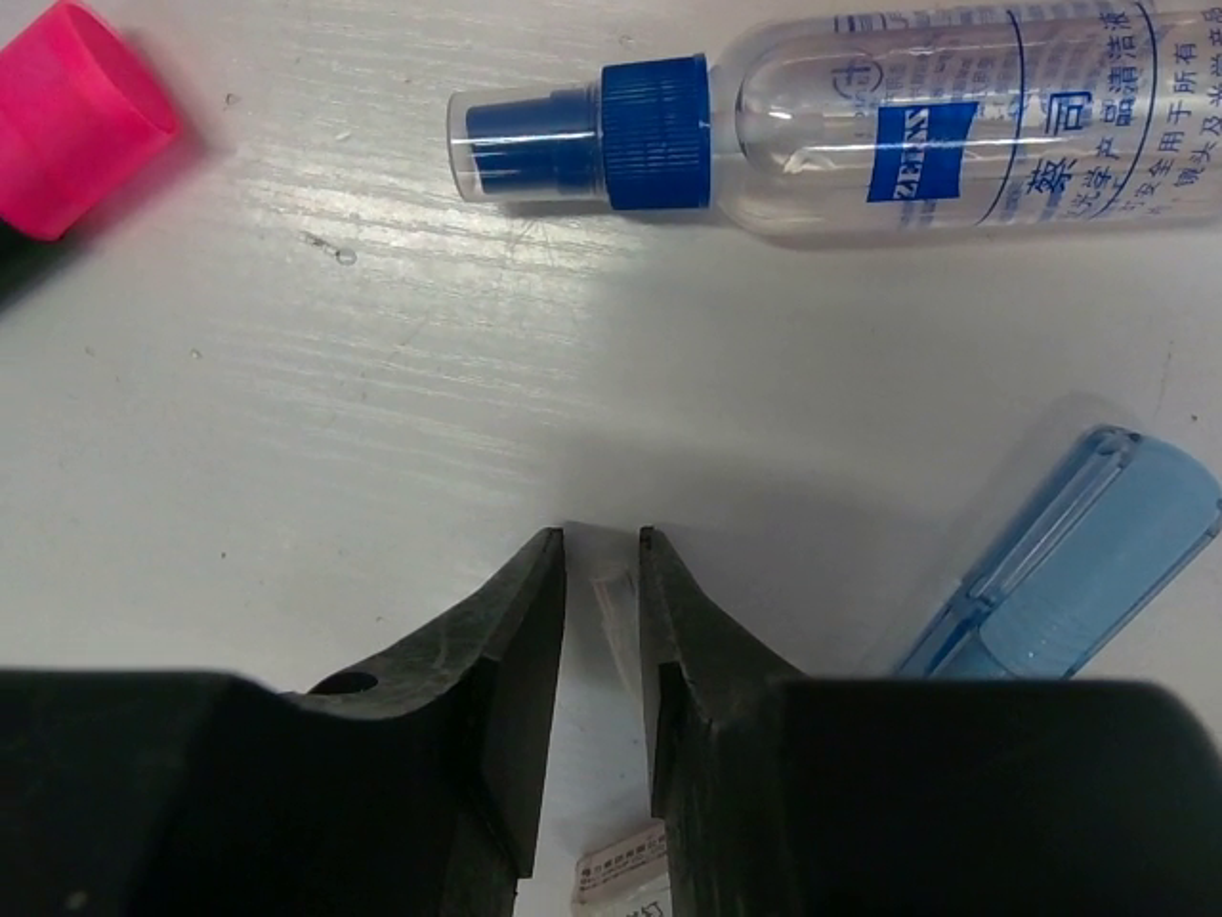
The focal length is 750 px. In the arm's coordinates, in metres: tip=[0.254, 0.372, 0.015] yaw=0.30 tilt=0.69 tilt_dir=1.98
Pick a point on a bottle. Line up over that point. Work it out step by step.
Bottle: pixel (1058, 113)
Where the gripper would land: (598, 547)
Gap right in the picture ≈ 0.068 m
Gap up in the picture ≈ 0.074 m
Picture right, in the arm's axes = (cos(yaw), sin(yaw)) = (cos(0.30), sin(0.30)) = (0.955, 0.296)
Picture up, in the arm's axes = (-sin(yaw), cos(yaw)) = (-0.296, 0.955)
Move = gap right × picture right + gap up × picture up = 0.068 × (0.955, 0.296) + 0.074 × (-0.296, 0.955) = (0.043, 0.091) m
Goal = tip + move = (0.254, 0.372) + (0.043, 0.091) = (0.297, 0.463) m
Distance to move = √(0.043² + 0.091²) = 0.101 m
Already lined up (within 0.02 m)? 0.101 ≥ 0.02, so no
